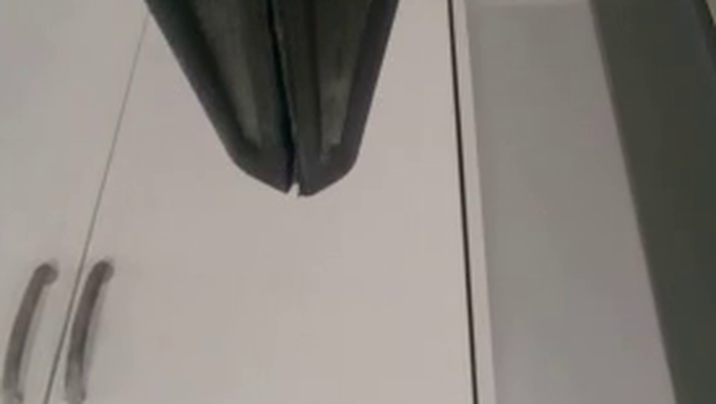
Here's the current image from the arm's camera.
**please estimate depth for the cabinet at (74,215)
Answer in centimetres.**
53.8 centimetres.

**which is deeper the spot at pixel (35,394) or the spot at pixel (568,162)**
The spot at pixel (568,162).

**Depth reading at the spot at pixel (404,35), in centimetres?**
58.9 centimetres.

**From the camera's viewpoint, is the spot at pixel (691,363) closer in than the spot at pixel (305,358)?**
No.

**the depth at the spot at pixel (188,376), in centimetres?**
46.9 centimetres.

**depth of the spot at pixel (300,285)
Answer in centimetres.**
49.3 centimetres.

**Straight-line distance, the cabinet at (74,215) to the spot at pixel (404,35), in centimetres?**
25.2 centimetres.

